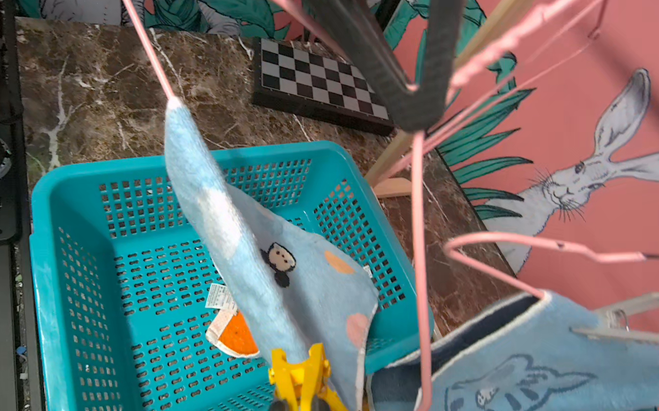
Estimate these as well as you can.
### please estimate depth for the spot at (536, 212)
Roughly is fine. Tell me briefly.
62 centimeters from the camera.

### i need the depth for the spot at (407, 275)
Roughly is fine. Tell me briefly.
About 37 centimeters from the camera.

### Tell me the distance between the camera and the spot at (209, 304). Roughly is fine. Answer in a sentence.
The camera is 36 centimeters from the spot at (209, 304).

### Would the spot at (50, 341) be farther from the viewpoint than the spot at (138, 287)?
nope

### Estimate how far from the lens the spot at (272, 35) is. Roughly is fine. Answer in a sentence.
It's roughly 74 centimeters from the lens.

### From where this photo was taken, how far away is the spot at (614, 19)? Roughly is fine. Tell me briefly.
Around 53 centimeters.

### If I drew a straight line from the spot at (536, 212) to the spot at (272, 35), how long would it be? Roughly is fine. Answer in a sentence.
I'd say 62 centimeters.

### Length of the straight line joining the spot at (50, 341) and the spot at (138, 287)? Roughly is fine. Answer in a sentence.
I get 13 centimeters.

